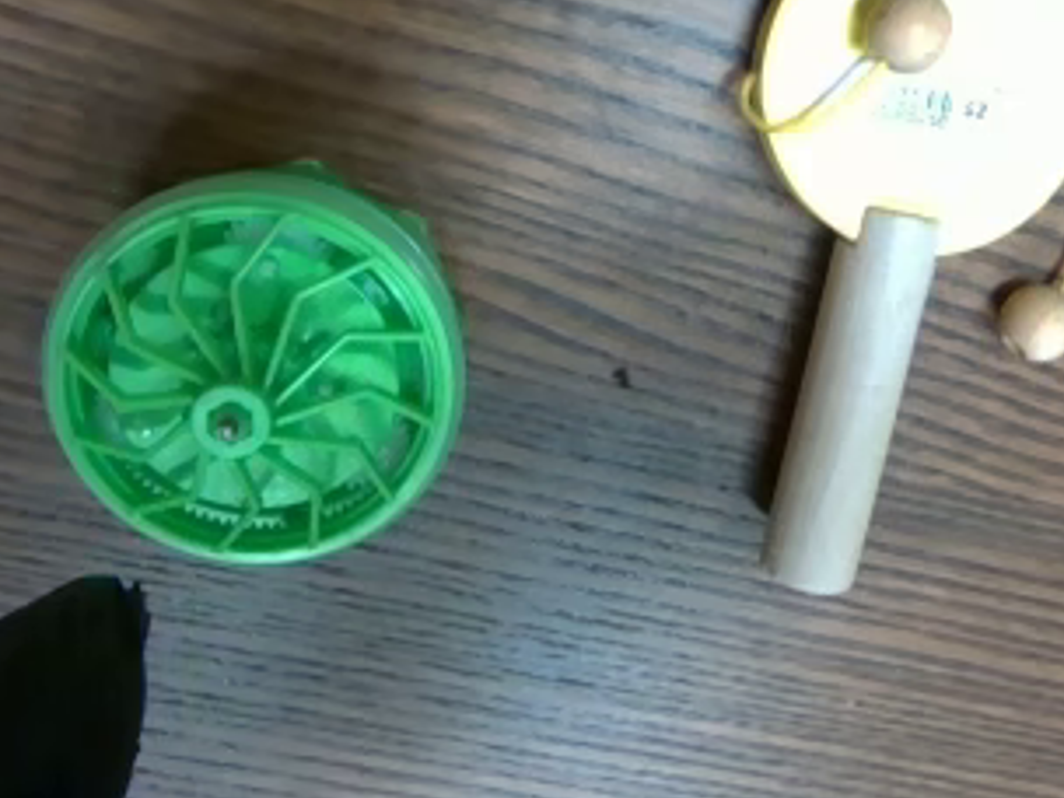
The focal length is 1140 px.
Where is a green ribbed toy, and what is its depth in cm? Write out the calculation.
Position in the image: (253, 358)
Edges: (45, 394), (458, 342)
Apparent size = sqrt((458 - 45)^2 + (394 - 342)^2) = 416 px
Real size: about 5.0 cm
Depth = focal length * real size / apparent size = 1140 * 5.0 / 416 = 13.7 cm
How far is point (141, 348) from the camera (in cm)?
13.7
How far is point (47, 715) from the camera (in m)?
0.082
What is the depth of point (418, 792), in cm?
18.7
